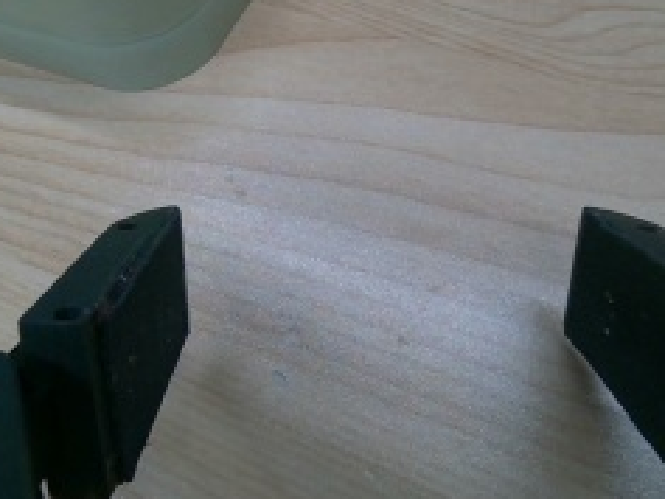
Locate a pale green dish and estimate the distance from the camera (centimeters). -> column 99, row 23, 13.0 cm
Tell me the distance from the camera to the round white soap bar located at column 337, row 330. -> Round white soap bar not found
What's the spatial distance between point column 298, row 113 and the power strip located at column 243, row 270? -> Not in the image
